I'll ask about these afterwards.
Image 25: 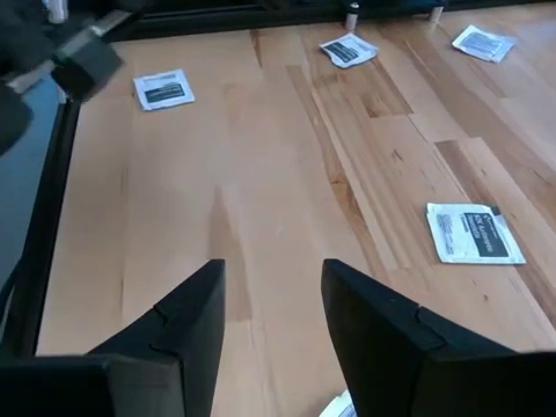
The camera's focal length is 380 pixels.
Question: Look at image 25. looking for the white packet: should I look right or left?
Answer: right

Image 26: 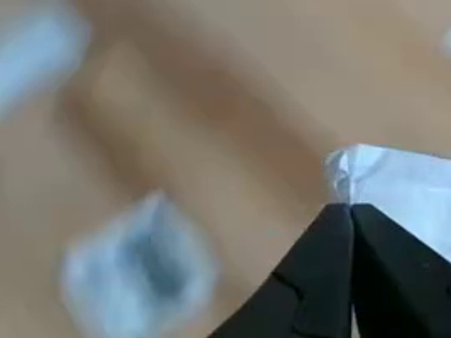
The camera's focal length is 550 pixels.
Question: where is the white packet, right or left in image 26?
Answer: left

